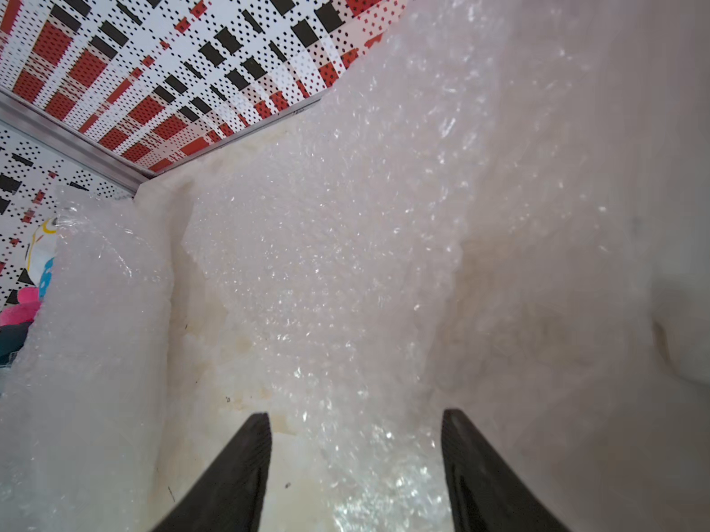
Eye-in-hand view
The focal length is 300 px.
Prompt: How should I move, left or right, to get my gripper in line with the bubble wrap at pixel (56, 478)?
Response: To bring the tool in line with the bubble wrap at pixel (56, 478), nudge it left.

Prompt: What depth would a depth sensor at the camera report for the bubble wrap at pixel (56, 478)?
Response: From the viewpoint of this photo, the bubble wrap at pixel (56, 478) is 18.1 cm away.

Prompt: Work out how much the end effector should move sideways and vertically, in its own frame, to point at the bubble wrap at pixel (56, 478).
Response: In the gripper frame, pointing the fingers straight at the bubble wrap at pixel (56, 478) calls for a shift of 17.8 cm left and 10.0 cm down.

